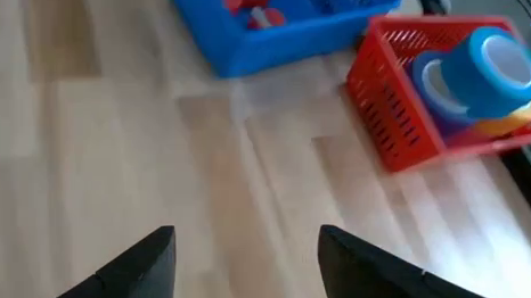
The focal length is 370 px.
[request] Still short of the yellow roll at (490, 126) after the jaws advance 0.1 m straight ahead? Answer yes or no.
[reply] yes
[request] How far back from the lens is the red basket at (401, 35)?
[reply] roughly 0.282 m
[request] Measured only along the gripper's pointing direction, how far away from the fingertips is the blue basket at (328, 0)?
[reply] roughly 0.258 m
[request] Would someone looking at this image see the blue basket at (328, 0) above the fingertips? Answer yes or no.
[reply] yes
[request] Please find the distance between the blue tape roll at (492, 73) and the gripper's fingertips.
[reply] roughly 0.226 m
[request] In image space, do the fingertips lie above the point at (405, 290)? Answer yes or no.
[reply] yes
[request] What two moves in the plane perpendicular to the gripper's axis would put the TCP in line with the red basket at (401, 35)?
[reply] 0.130 m to the right and 0.058 m up
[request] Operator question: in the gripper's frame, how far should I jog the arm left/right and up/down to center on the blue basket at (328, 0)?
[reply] 0.085 m to the right and 0.087 m up
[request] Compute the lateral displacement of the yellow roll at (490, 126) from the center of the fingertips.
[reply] 0.196 m to the right
